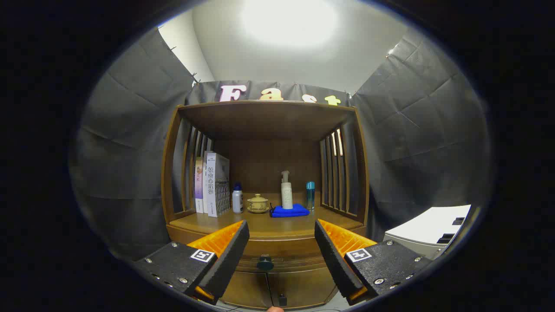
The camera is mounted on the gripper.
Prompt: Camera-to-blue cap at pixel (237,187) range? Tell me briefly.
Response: Approximately 0.503 meters.

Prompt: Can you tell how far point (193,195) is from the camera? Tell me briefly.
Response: Somewhere near 0.421 meters.

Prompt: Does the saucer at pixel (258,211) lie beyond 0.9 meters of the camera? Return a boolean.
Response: False

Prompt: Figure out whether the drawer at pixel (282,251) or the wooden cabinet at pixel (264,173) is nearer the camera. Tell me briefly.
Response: Should be the drawer.

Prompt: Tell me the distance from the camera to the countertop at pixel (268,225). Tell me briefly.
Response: Around 0.376 meters.

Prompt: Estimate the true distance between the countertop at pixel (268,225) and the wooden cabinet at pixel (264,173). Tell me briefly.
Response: Just about 0.314 meters.

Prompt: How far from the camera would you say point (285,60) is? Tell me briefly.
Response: Looks like 1.819 meters.

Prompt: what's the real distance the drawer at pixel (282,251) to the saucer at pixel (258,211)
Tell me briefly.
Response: Close to 0.248 meters.

